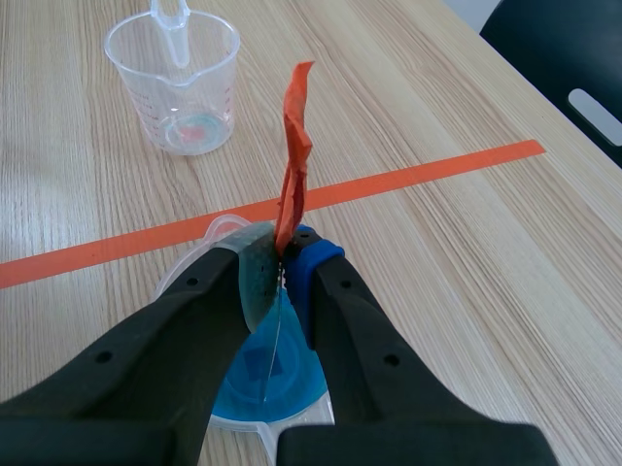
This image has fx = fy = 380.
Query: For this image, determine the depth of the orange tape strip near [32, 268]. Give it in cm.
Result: 26.3
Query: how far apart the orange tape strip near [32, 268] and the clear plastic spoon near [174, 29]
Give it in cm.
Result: 20.9
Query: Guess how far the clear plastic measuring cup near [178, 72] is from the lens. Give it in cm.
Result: 33.0
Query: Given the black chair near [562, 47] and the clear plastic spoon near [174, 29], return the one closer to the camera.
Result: clear plastic spoon
